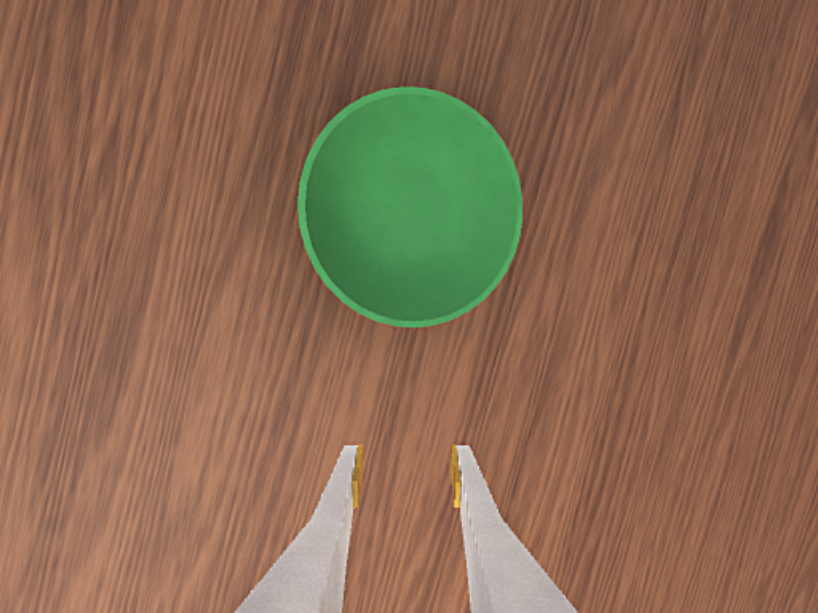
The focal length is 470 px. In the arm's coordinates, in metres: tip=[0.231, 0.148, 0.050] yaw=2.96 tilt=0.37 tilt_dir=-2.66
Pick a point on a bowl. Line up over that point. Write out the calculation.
Bowl: at (409, 206)
Going straight down, the gripper lands at: (369, 401)
Gap right in the picture ≈ 0.021 m
Gap up in the picture ≈ 0.101 m
Picture right, in the arm's axes = (cos(yaw), sin(yaw)) = (cos(2.96), sin(2.96)) = (-0.984, 0.181)
Picture up, in the arm's axes = (-sin(yaw), cos(yaw)) = (-0.181, -0.984)
Move = gap right × picture right + gap up × picture up = 0.021 × (-0.984, 0.181) + 0.101 × (-0.181, -0.984) = (-0.039, -0.096) m
New position = tip + move = (0.231, 0.148) + (-0.039, -0.096) = (0.192, 0.052) m
Distance to move = √((-0.039)² + (-0.096)²) = 0.104 m
Lined up to begin with (within 0.02 m)? 0.104 ≥ 0.02, so no
